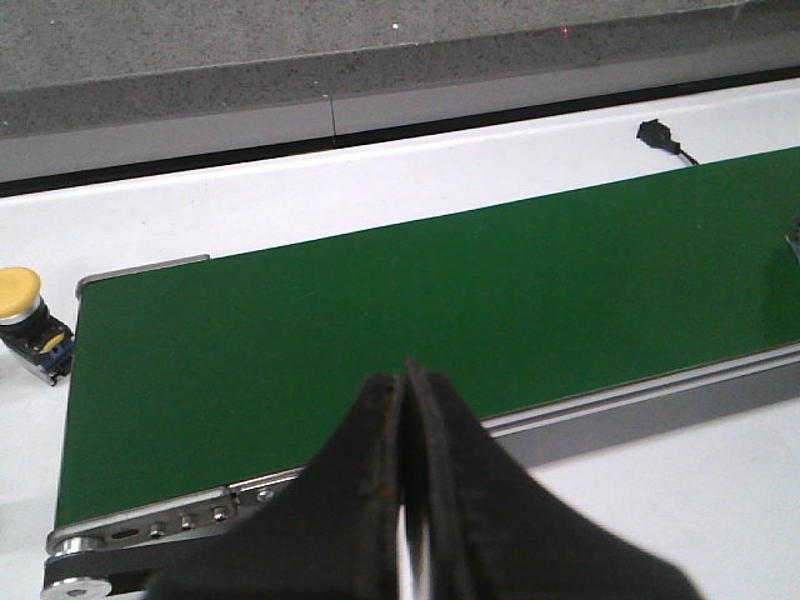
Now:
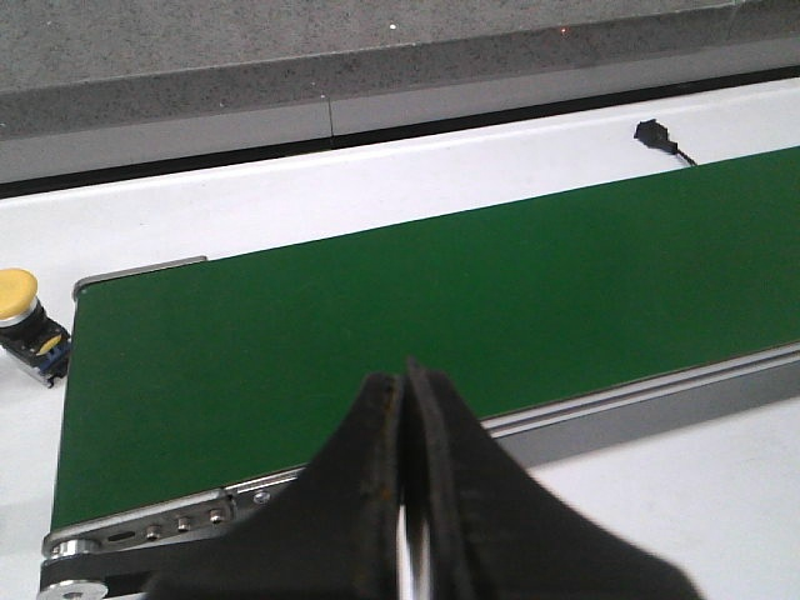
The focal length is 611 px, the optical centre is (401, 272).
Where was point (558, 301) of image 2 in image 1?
[559, 301]
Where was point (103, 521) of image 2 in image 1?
[107, 519]
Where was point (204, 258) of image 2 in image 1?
[207, 256]
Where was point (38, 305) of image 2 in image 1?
[41, 303]
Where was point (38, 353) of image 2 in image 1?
[41, 351]
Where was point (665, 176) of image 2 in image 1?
[667, 176]
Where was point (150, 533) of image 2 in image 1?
[154, 530]
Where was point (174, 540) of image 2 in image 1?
[177, 538]
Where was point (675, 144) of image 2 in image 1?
[678, 144]
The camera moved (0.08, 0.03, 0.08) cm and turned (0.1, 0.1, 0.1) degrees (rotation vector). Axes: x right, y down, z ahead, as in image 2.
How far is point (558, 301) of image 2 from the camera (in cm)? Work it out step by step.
In image 1: (559, 301)
Lens distortion: small
Corrected for the turn = (559, 301) rotated by (-0.1, -0.1, -0.1) degrees = (558, 302)
Parallax in y = 302 - 301 = 1 px, too small to triangulate
Depth ≈ 35.4 cm
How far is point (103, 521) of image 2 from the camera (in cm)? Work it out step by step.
In image 1: (107, 519)
Lens distortion: small
Corrected for the turn = (107, 519) rotated by (-0.1, -0.1, -0.1) degrees = (106, 521)
Parallax in x = 106 - 103 = 3 px, too small to triangulate
Depth ≈ 27.3 cm
